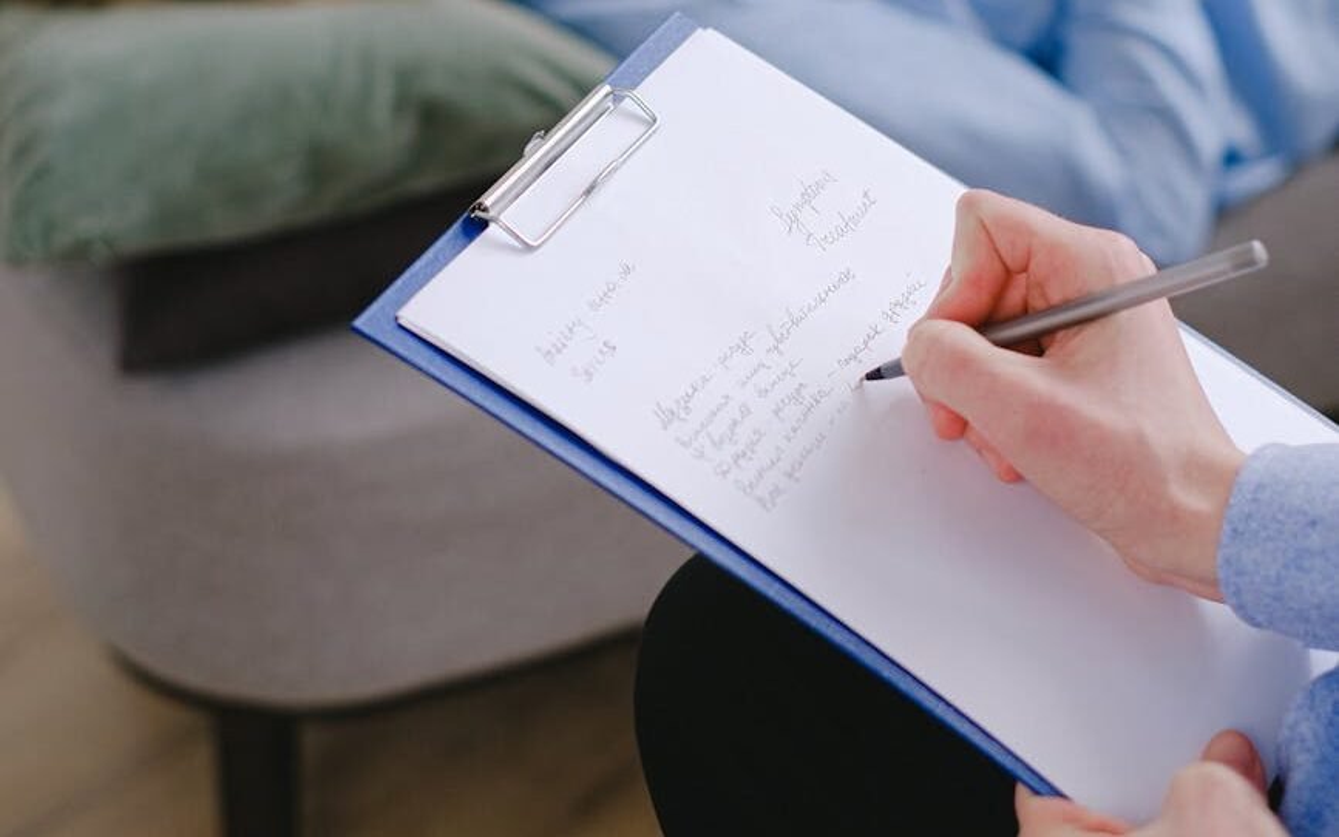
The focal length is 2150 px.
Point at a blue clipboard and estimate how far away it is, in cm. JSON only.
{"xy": [632, 484], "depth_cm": 64.0}
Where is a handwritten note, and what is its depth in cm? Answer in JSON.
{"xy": [825, 457], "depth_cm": 66.4}
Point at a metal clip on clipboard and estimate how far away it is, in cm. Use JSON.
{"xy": [553, 153], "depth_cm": 68.1}
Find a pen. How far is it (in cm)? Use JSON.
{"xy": [1115, 300], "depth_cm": 63.0}
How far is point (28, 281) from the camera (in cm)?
92.8
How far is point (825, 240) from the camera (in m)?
0.70
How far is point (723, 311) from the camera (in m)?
0.68
